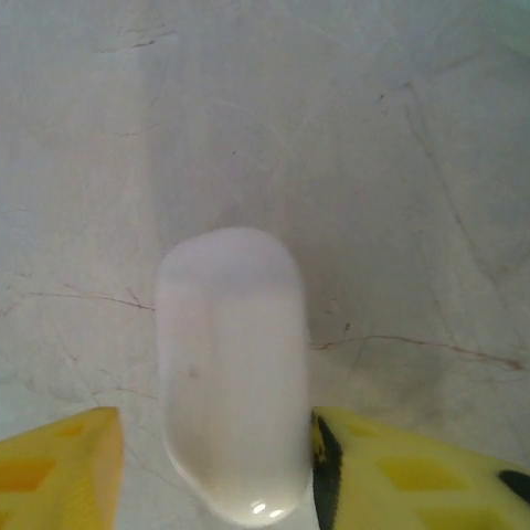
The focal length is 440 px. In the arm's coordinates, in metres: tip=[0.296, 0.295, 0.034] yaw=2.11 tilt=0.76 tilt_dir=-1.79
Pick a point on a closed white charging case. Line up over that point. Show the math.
Closed white charging case: at (235, 370)
Going straight down, the gripper lands at: (214, 430)
Error right in the image ≈ 0.007 m
Error up in the image ≈ 0.014 m
Image right, in the arm's axes = (cos(yaw), sin(yaw)) = (cos(2.11), sin(2.11)) = (-0.513, 0.858)
Image up, in the arm's axes = (-sin(yaw), cos(yaw)) = (-0.858, -0.513)
Move = error right · image right + error up · image up = 0.007 · (-0.513, 0.858) + 0.014 · (-0.858, -0.513) = (-0.016, -0.001) m
New position = tip + move = (0.296, 0.295) + (-0.016, -0.001) = (0.280, 0.294) m
Length of the move = √((-0.016)² + (-0.001)²) = 0.016 m
Already lined up (within 0.02 m)? 0.016 < 0.02, so yes
